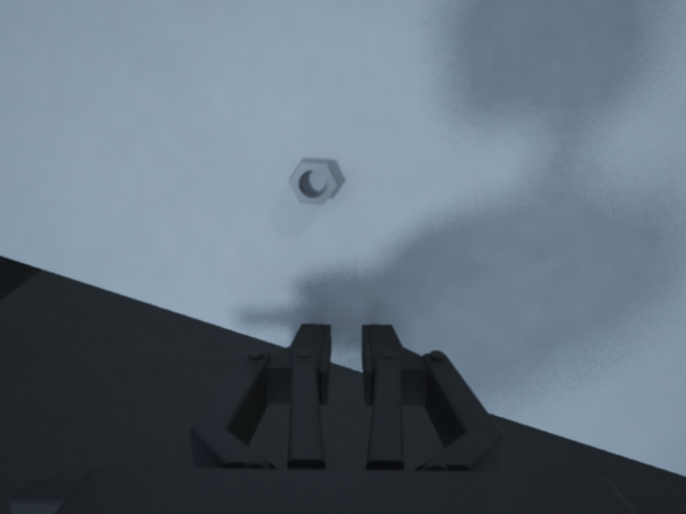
Can you tell me the distance from the gripper's fingers to the point at x=640, y=369?
1) 0.137 metres
2) 0.087 metres
3) 0.215 metres
=> 1) 0.137 metres
What is the depth gap between the gripper fingertips and the point at x=399, y=332, along the approach direction only? Give it in meters.
=> 0.006 metres
distance camera the nut
1) 0.241 metres
2) 0.120 metres
=> 2) 0.120 metres
Say how the jaws should travel, in their own frame, to arrive at the point at x=648, y=266.
1) 0.116 metres to the right; 0.027 metres down; 0.009 metres forward
2) 0.116 metres to the left; 0.027 metres up; 0.009 metres forward
3) 0.116 metres to the right; 0.027 metres up; 0.009 metres forward
4) 0.116 metres to the left; 0.027 metres down; 0.009 metres forward
=> 3) 0.116 metres to the right; 0.027 metres up; 0.009 metres forward
which direction should the robot hand go, and how much, to face the nut straight on
1) 0.011 metres to the left; 0.057 metres up
2) 0.011 metres to the left; 0.057 metres down
=> 1) 0.011 metres to the left; 0.057 metres up
How far do I need to slide sideways to line up with the point at x=399, y=332?
1) 0.021 metres to the left
2) 0.021 metres to the right
=> 2) 0.021 metres to the right
